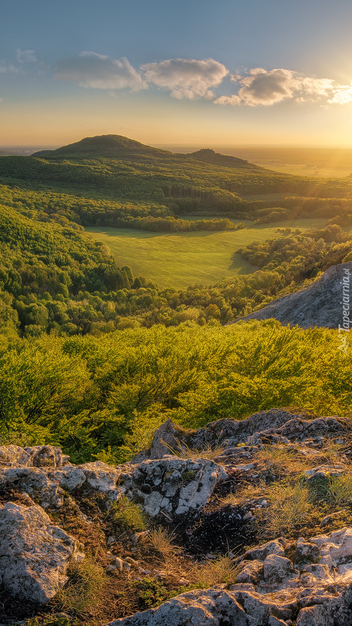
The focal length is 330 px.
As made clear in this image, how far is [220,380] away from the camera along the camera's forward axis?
22359 mm

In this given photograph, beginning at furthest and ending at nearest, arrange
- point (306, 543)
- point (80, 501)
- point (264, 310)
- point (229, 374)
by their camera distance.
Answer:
point (264, 310) > point (229, 374) > point (80, 501) > point (306, 543)

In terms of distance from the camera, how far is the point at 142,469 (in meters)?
8.72

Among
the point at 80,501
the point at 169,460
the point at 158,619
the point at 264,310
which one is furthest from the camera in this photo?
the point at 264,310

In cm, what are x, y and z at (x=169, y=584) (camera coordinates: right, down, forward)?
(-11, 483, 581)

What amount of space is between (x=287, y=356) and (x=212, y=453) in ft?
41.4

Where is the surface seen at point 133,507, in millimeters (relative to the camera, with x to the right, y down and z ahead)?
(-974, 4494, 7559)

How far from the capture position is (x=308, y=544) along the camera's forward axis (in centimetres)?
574

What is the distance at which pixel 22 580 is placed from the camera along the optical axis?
5.38m

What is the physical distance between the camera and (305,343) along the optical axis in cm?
2352

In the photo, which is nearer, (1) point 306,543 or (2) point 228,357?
(1) point 306,543

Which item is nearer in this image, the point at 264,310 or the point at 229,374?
the point at 229,374

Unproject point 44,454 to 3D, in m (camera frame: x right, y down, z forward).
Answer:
(-3.72, 4.01, 9.25)

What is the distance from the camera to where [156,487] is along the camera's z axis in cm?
834

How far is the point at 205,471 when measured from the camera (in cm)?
838

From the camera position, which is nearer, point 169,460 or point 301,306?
point 169,460

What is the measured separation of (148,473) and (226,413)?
10.9 metres

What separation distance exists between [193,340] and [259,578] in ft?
87.2

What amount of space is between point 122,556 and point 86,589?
105cm

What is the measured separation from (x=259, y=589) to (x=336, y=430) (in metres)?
6.55

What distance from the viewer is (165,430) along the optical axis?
41.2 ft

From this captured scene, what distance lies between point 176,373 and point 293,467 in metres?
17.7

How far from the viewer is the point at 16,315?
79812mm
